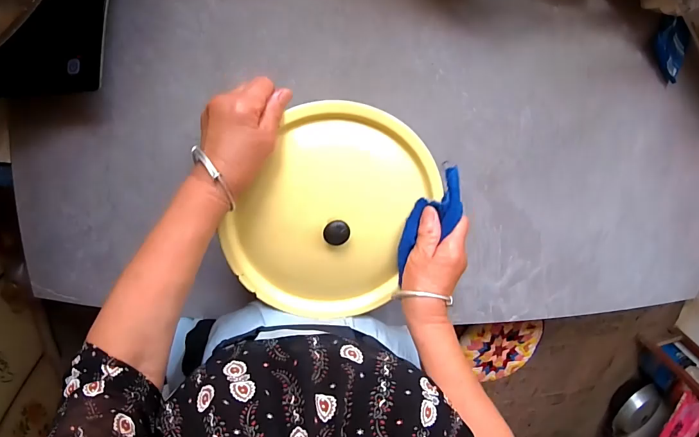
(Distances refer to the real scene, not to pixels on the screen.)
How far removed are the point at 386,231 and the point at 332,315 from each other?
0.374ft

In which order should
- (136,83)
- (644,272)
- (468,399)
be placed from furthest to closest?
(644,272) → (136,83) → (468,399)

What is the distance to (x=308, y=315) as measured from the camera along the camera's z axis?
435 millimetres

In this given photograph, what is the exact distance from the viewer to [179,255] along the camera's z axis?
298mm

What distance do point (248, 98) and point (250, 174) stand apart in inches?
2.58

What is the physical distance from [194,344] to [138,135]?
268 mm

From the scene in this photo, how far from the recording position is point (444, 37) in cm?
45.7

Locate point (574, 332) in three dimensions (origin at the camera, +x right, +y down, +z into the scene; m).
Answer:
(1.174, 0.587, 1.765)

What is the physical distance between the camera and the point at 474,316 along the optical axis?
0.623 meters

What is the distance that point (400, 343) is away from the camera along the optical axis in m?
0.452

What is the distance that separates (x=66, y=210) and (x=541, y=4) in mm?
741

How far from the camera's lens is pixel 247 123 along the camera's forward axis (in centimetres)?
31.0

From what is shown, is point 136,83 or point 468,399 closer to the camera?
point 468,399

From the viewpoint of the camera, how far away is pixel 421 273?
38.6 cm

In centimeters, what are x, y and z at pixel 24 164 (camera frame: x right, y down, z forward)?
(-46.0, -7.6, 42.1)

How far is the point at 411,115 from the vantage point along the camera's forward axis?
0.485 metres

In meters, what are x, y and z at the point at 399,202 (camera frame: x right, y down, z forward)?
(0.050, -0.016, 0.401)

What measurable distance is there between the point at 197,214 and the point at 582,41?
0.585 meters

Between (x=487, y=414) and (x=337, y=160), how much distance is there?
29.8 centimetres

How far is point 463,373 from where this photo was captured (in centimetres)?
36.5

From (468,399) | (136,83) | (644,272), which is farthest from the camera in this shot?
(644,272)
